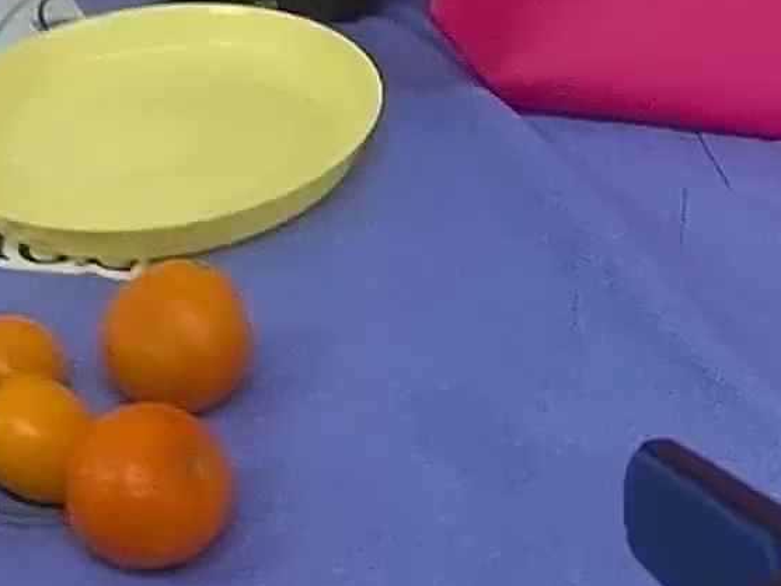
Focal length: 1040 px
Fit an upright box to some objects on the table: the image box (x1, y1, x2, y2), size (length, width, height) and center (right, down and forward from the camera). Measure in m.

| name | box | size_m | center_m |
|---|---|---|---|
| orange fruit | [64, 402, 233, 569] | [0.037, 0.031, 0.032] | [-0.057, 0.051, 0.243] |

